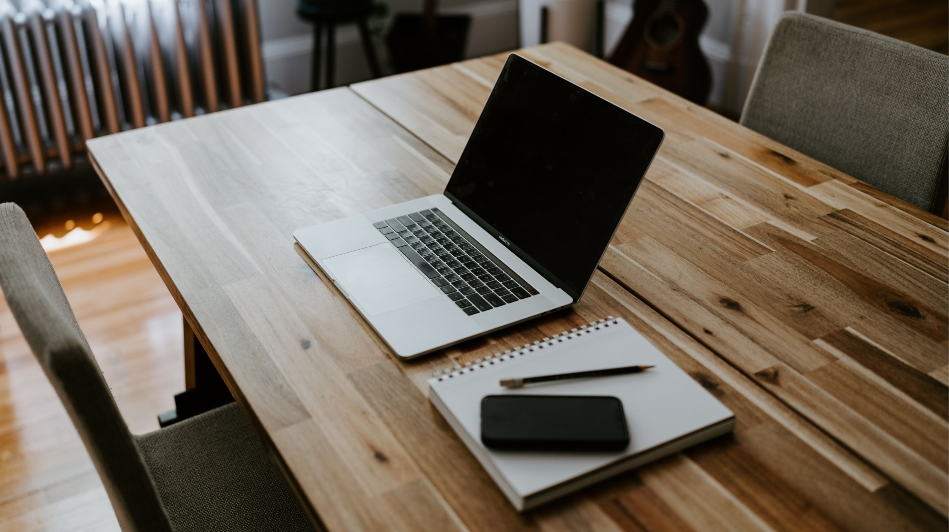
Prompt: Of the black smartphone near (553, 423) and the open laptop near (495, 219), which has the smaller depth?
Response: The black smartphone

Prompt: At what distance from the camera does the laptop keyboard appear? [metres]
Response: 1.44 m

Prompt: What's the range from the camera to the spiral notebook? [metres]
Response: 1.28 m

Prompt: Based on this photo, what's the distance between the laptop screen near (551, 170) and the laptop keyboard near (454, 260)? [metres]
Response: 0.15 m

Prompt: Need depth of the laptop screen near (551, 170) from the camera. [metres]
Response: 1.43 m

